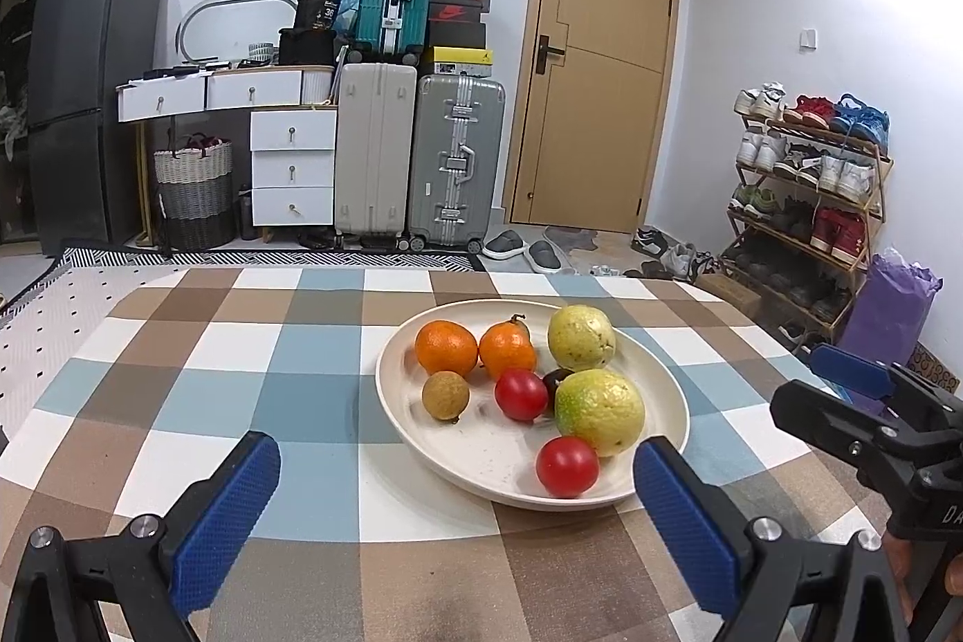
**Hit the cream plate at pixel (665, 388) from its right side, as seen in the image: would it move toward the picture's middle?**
yes

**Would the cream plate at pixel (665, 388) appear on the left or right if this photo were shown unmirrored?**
right

